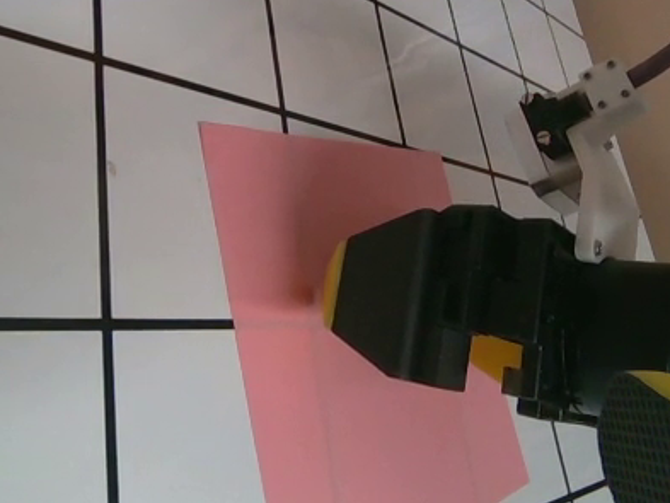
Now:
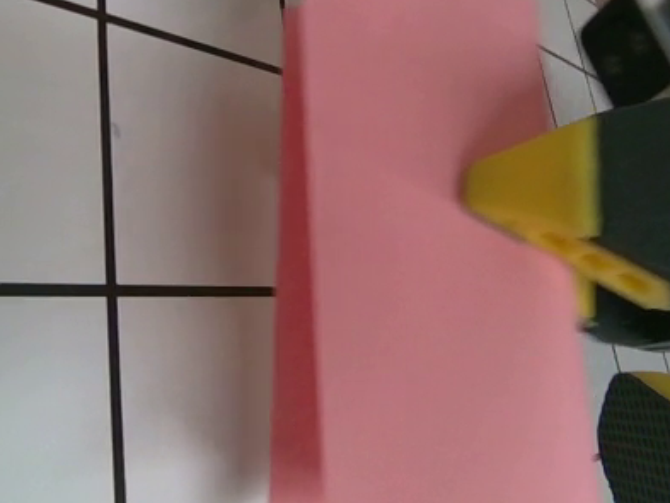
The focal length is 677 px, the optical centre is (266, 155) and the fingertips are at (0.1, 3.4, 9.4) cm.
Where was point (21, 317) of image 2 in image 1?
[19, 351]
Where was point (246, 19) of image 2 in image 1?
[239, 58]
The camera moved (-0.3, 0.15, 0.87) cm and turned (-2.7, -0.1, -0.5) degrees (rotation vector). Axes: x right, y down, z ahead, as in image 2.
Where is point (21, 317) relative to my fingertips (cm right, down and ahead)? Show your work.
Match in image 1: (19, 351)
Lens distortion: small
With the camera's turn undone = (19, 351) rotated by (2.7, 0.1, 0.5) degrees = (22, 315)
Shift in y = 315 - 317 = -2 px, too small to triangulate
Depth by eye ≈ 19.3 cm
Right of the camera = (x - centre x) × depth / focal length = (21 - 266) × 19.3 / 677 = -7.0 cm
Down from the camera = (y - centre y) × depth / focal length = (317 - 155) × 19.3 / 677 = 4.6 cm
From the fingertips = (right, down, depth) - fingertips = (-7.0, 4.6, 19.3) - (0.1, 3.4, 9.4) = (-7.1, 1.2, 9.9) cm
Between the fingers? no
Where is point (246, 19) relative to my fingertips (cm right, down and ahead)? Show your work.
Match in image 1: (239, 58)
Lens distortion: small
With the camera's turn undone = (239, 58) rotated by (2.7, 0.1, 0.5) degrees = (241, 25)
Shift in y = 25 - 19 = 6 px, too small to triangulate
Depth by eye ≈ 30.3 cm
Right of the camera = (x - centre x) × depth / focal length = (246 - 266) × 30.3 / 677 = -0.9 cm
Down from the camera = (y - centre y) × depth / focal length = (19 - 155) × 30.3 / 677 = -6.1 cm
From the fingertips = (right, down, depth) - fingertips = (-0.9, -6.1, 30.3) - (0.1, 3.4, 9.4) = (-1.0, -9.5, 20.9) cm
Between the fingers? no
